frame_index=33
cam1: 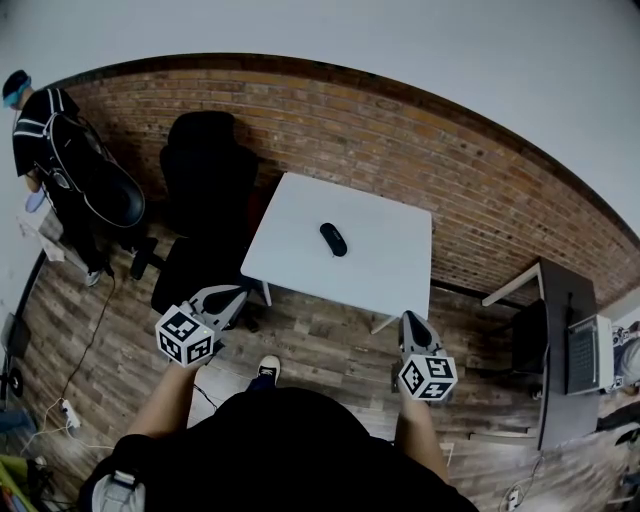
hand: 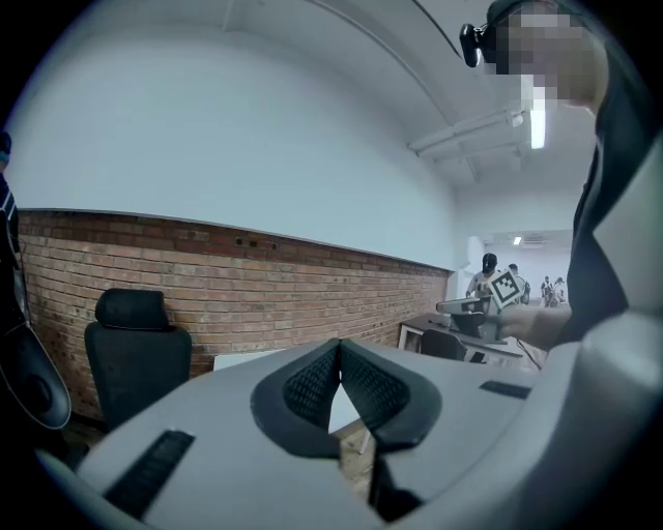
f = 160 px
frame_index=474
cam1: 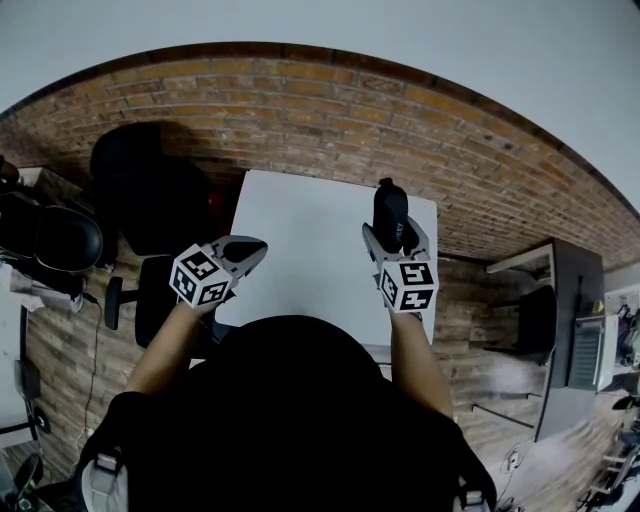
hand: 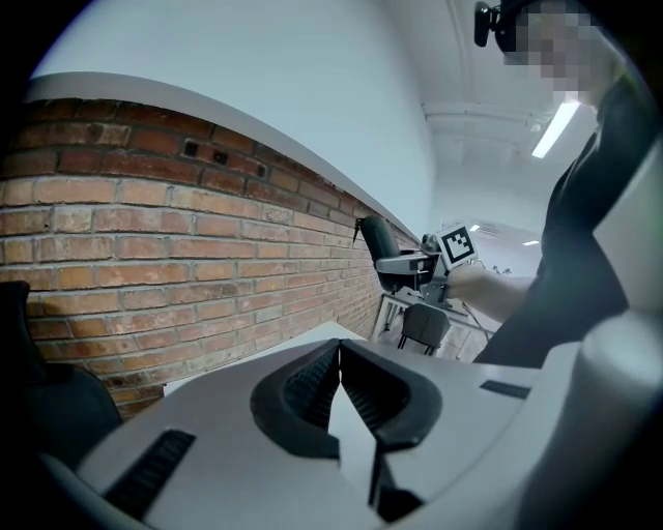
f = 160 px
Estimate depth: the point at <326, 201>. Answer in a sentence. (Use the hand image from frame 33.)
I'd say 893 millimetres.
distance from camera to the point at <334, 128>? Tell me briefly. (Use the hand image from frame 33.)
Maybe 904 millimetres.
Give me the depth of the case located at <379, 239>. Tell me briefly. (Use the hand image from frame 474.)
Looks like 290 millimetres.
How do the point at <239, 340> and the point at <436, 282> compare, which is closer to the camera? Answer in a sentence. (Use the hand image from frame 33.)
The point at <239, 340> is in front.
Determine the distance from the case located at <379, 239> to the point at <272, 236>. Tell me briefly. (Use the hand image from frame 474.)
344 millimetres or so.
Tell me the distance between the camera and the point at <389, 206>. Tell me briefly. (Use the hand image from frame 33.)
Looks like 1246 millimetres.
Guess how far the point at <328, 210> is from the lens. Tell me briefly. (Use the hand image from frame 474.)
Somewhere near 660 millimetres.
